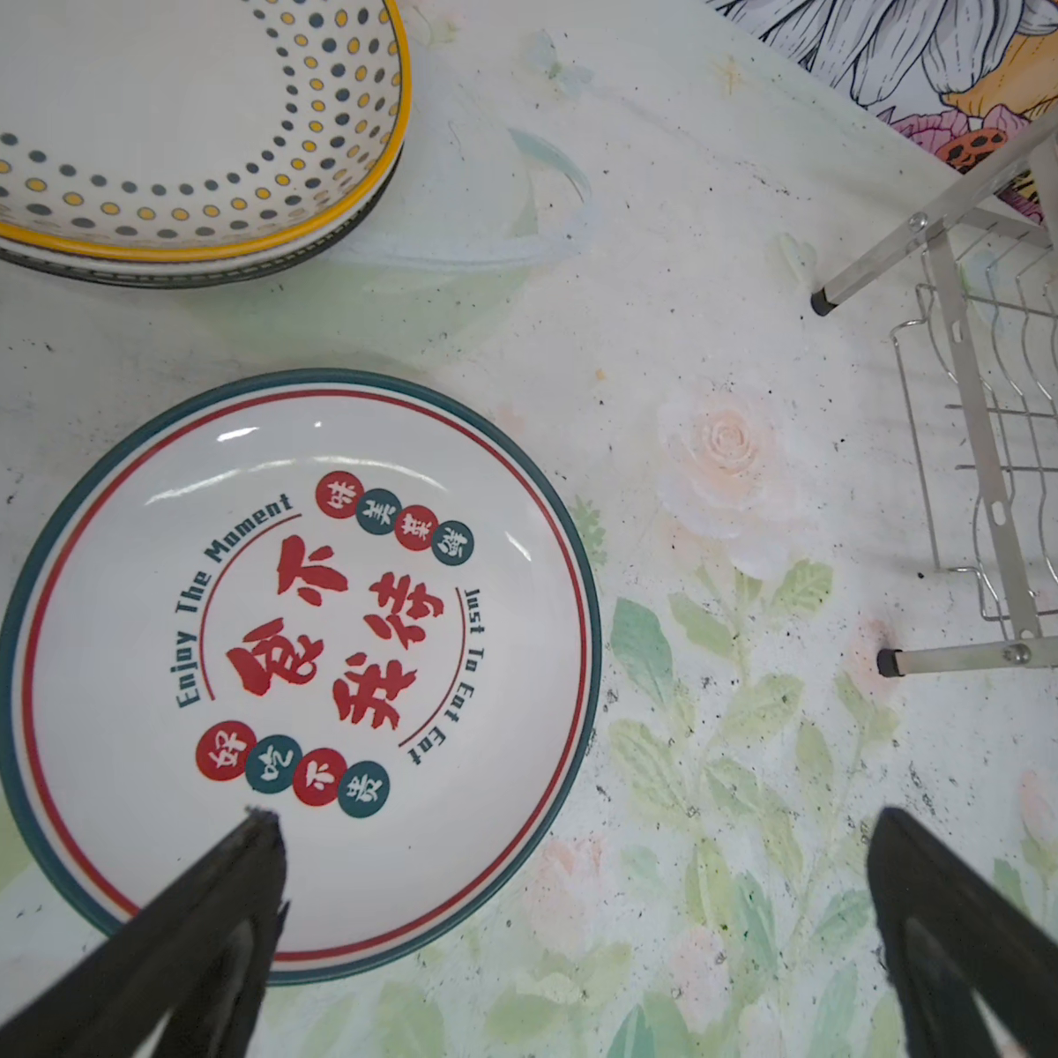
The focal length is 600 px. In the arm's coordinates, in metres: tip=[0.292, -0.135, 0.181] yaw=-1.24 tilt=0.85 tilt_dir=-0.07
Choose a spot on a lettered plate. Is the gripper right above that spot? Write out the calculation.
Lettered plate: pixel (299, 626)
Spot straight below the gripper: (411, 766)
Gap right in the picture ~ -0.045 m
Gap up in the picture ~ 0.048 m
Picture right, in the arm's axes = (cos(yaw), sin(yaw)) = (cos(-1.24), sin(-1.24)) = (0.325, -0.946)
Picture up, in the arm's axes = (-sin(yaw), cos(yaw)) = (0.946, 0.325)
Move = gap right * picture right + gap up * picture up = -0.045 * (0.325, -0.946) + 0.048 * (0.946, 0.325) = (0.031, 0.058) m
Goal = tip + move = (0.292, -0.135) + (0.031, 0.058) = (0.323, -0.077) m
Distance to move = sqrt(0.031**2 + 0.058**2) = 0.066 m
Lined up (within 0.02 m)? 0.066 >= 0.02, so no
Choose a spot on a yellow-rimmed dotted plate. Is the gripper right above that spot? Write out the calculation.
Yellow-rimmed dotted plate: pixel (175, 137)
Spot straight below the gripper: (411, 766)
Gap right in the picture ~ -0.110 m
Gap up in the picture ~ 0.220 m
Picture right, in the arm's axes = (cos(yaw), sin(yaw)) = (cos(-1.24), sin(-1.24)) = (0.325, -0.946)
Picture up, in the arm's axes = (-sin(yaw), cos(yaw)) = (0.946, 0.325)
Move = gap right * picture right + gap up * picture up = -0.110 * (0.325, -0.946) + 0.220 * (0.946, 0.325) = (0.172, 0.176) m
Goal = tip + move = (0.292, -0.135) + (0.172, 0.176) = (0.464, 0.041) m
Distance to move = sqrt(0.172**2 + 0.176**2) = 0.246 m
Lined up (within 0.02 m)? 0.246 >= 0.02, so no
